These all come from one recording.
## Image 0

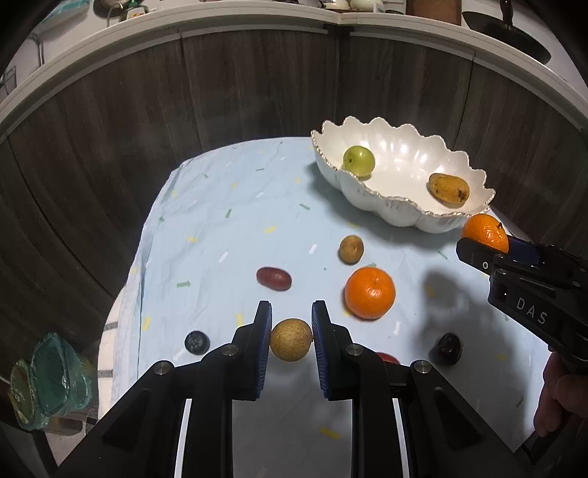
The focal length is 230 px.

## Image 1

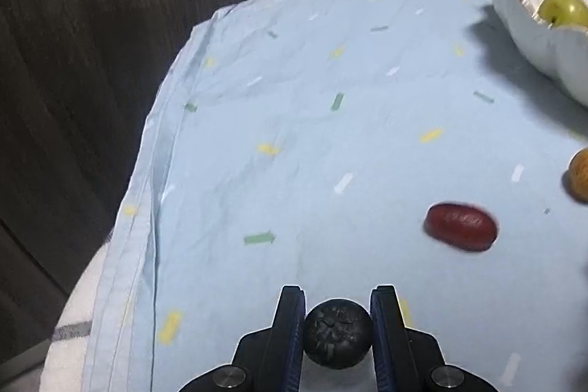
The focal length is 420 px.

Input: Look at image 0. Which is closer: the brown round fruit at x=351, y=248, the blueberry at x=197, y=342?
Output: the blueberry
